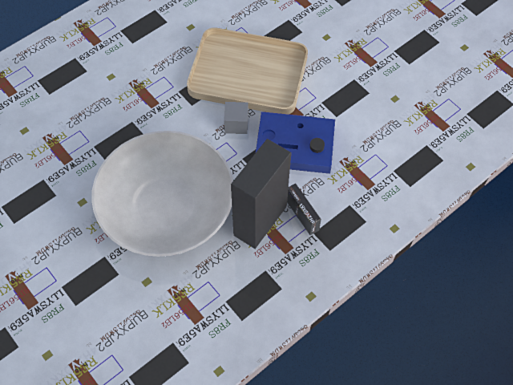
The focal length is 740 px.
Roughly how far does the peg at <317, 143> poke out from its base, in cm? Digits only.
0.8
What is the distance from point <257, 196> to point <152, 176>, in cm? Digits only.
22.9
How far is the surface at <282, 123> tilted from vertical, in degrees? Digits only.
90
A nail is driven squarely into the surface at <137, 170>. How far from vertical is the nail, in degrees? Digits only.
32
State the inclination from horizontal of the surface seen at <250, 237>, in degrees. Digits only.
90
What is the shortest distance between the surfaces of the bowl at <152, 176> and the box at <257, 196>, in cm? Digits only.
1.0
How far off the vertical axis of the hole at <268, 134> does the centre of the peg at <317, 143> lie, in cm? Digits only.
7.0
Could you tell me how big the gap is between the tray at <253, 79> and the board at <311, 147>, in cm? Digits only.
1.1
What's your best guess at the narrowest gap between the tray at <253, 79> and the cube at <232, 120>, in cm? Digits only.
1.2
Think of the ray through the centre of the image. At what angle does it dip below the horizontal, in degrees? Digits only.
62
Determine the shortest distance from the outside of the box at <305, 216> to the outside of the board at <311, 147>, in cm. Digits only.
4.0
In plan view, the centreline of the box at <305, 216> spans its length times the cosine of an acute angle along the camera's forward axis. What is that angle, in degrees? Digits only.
31
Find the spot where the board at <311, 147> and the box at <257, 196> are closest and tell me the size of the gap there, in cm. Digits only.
4.4
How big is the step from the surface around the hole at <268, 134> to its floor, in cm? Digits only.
0.4
